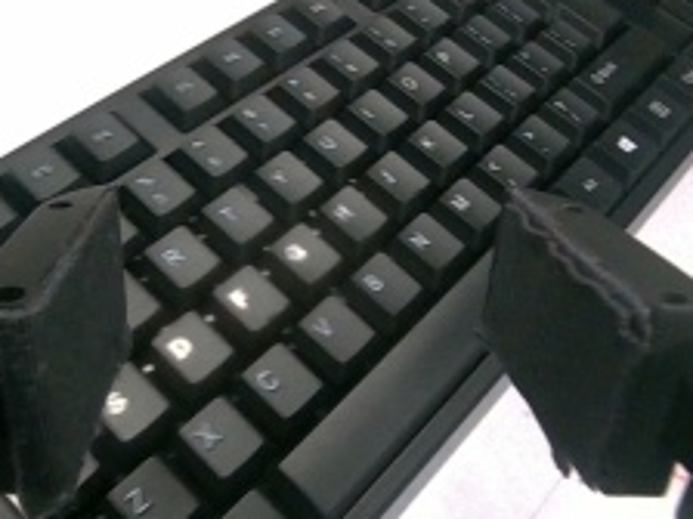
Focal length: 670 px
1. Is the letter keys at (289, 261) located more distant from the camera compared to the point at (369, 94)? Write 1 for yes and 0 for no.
0
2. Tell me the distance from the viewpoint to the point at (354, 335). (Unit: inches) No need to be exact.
6 inches
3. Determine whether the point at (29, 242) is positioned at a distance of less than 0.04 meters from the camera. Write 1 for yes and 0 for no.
0
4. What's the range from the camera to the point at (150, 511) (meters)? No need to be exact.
0.12 meters
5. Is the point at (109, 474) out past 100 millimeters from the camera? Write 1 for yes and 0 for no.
1
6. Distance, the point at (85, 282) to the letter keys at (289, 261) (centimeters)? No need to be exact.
8 centimeters
